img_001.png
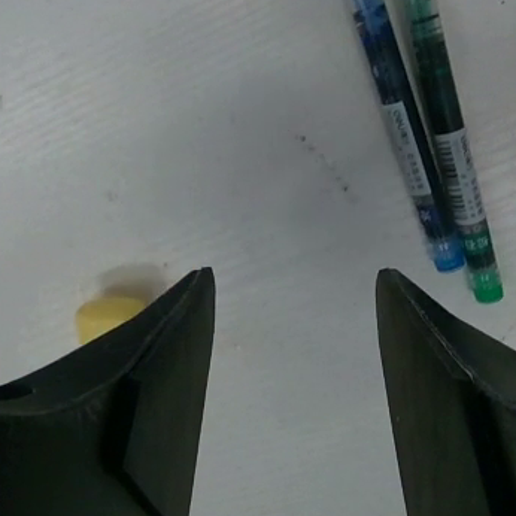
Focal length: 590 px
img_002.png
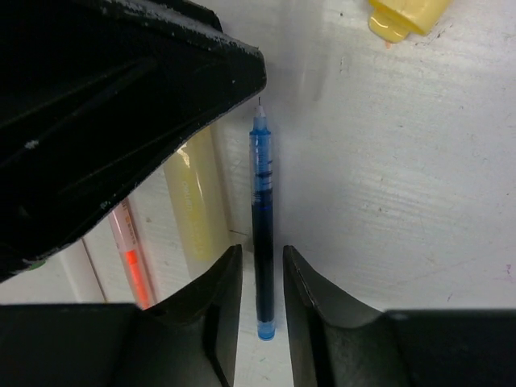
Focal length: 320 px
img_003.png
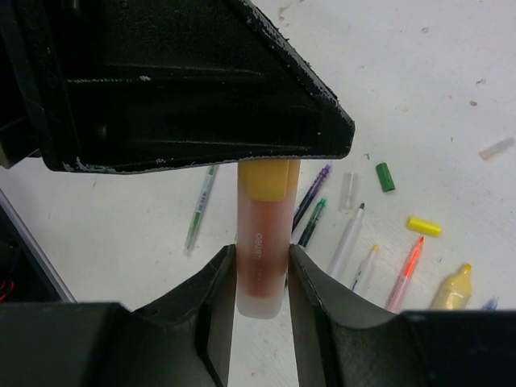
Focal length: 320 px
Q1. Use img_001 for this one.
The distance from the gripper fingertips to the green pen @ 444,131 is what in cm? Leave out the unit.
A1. 6.1

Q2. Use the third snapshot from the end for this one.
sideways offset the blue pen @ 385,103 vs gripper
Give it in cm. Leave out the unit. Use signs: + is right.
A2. 2.7

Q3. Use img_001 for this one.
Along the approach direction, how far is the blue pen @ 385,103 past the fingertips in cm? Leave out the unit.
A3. 4.8

